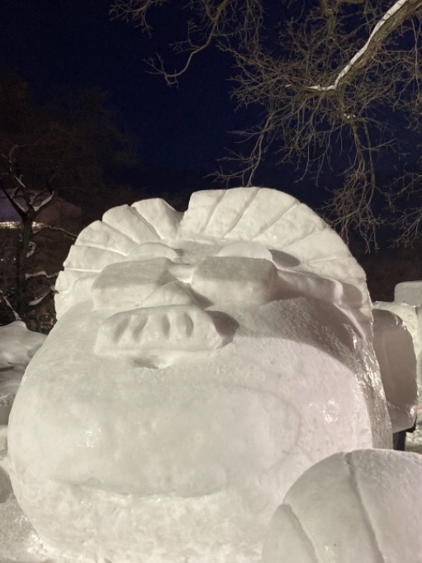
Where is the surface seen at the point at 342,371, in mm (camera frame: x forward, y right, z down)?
(3270, 624, 428)

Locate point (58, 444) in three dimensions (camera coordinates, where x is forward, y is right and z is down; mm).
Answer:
(3037, -675, 719)

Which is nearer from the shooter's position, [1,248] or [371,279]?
[1,248]

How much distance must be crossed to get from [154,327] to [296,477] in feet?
3.01

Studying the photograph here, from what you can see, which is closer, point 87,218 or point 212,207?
point 212,207

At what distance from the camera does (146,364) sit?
10.2 ft

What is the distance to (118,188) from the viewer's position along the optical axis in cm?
2515

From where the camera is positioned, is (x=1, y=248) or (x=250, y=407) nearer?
(x=250, y=407)

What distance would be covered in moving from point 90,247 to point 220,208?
0.77 metres

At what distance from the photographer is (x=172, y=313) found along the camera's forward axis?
3.17m

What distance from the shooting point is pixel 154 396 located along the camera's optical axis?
2.96m

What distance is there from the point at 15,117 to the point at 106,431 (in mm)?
21410

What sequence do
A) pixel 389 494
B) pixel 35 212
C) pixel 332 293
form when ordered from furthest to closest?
pixel 35 212
pixel 332 293
pixel 389 494

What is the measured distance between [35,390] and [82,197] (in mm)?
21108

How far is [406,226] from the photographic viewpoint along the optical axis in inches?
413

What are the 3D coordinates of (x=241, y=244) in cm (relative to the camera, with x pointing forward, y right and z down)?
(374, 16, -20)

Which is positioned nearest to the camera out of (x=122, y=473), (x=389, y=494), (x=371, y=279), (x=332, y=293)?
(x=389, y=494)

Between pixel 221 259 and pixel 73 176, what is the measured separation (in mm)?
20908

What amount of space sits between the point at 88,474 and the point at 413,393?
2538 mm

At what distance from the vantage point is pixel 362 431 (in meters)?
3.25

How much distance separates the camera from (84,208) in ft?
79.2

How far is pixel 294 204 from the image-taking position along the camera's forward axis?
3.92 meters

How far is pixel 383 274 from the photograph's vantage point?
131 feet
